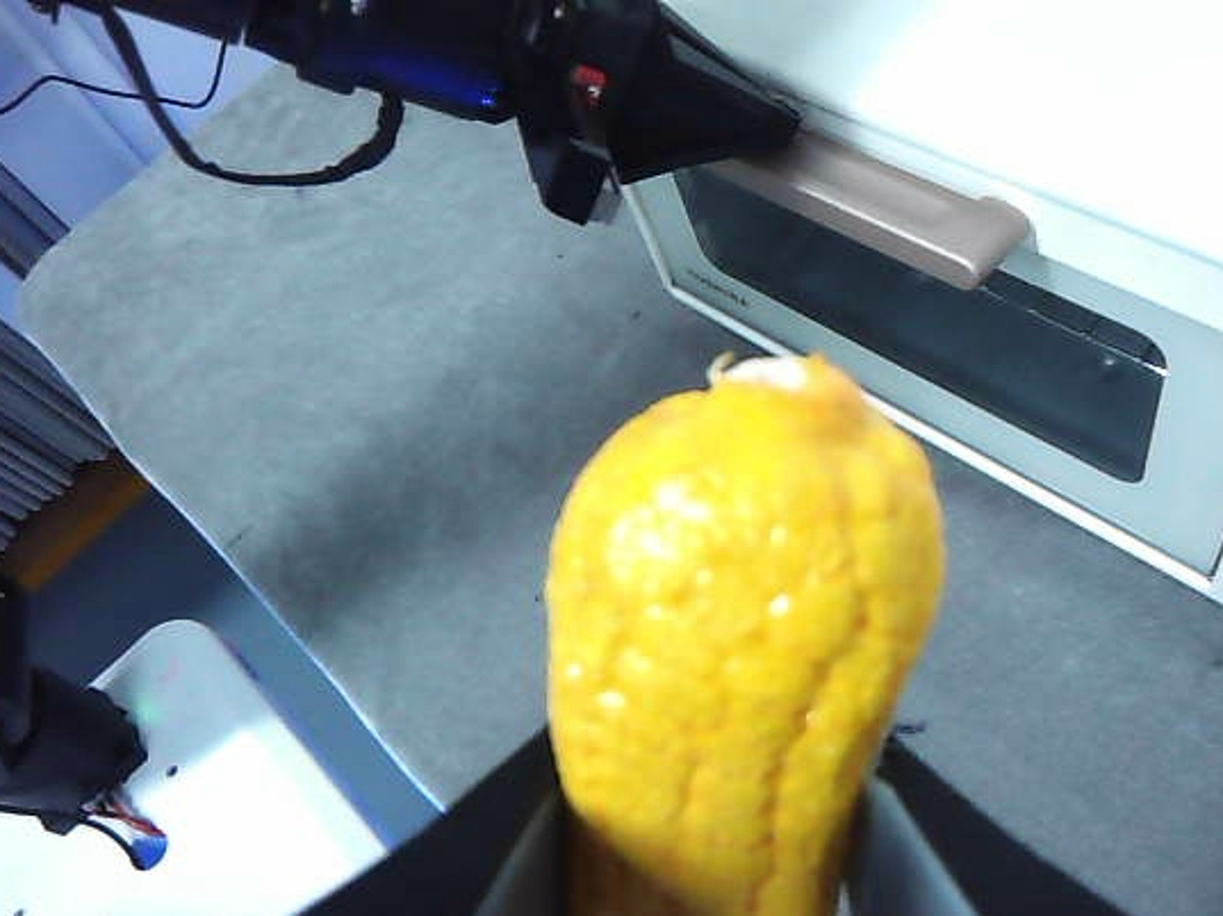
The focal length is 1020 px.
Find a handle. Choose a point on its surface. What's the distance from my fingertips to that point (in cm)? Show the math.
Where the fingertips would meet: at (714, 742), depth ~ 13.4 cm
Handle: at (948, 233), depth ~ 29.7 cm
Forward = object depth - fingertip depth = 29.7 - 13.4 = 16.3 cm
Right of the fingertips ~ 6.8 cm
Down from the fingertips ~ -11.6 cm
Straight-line distance = sqrt(forward**2 + right**2 + down**2) = sqrt(16.3**2 + 6.8**2 + (-11.6)**2) = 21.1 cm
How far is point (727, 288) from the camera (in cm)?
48.8
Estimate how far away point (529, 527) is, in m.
0.515
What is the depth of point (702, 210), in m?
0.452
